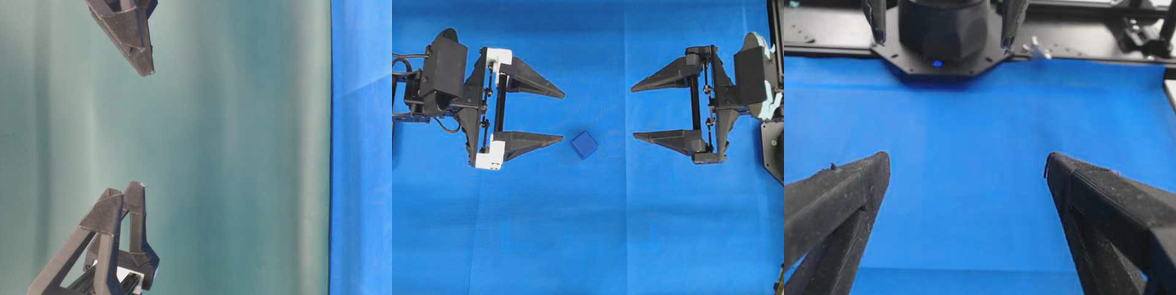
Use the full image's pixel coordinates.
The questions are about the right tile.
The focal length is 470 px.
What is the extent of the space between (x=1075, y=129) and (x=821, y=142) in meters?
0.286

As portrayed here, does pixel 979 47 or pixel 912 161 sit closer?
pixel 912 161

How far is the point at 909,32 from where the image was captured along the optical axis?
0.578 meters

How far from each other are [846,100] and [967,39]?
0.167 metres

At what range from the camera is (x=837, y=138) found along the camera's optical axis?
50.3 cm

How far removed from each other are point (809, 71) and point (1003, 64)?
0.244 m

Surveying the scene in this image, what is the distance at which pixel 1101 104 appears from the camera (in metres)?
0.585

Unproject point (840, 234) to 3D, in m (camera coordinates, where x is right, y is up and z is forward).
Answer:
(-0.041, -0.025, 0.136)

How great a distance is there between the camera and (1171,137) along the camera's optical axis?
55.6 cm

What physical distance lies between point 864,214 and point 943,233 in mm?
295

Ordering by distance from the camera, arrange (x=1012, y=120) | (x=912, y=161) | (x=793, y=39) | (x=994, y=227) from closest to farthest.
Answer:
(x=994, y=227)
(x=912, y=161)
(x=1012, y=120)
(x=793, y=39)

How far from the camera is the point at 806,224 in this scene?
0.325 feet

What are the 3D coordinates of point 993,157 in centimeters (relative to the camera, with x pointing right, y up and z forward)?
(1.5, -1.1, 50.5)

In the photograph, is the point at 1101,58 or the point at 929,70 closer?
the point at 929,70

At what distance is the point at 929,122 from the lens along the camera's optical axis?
534 mm

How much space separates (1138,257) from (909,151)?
1.370 ft

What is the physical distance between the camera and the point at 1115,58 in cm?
63.4

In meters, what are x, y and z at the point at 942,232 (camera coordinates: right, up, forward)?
(-0.034, -0.078, 0.432)

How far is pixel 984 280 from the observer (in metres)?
0.402

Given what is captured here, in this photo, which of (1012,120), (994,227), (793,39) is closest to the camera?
(994,227)

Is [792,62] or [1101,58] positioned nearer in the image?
[792,62]

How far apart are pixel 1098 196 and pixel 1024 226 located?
334 mm

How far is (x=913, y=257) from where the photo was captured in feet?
1.346
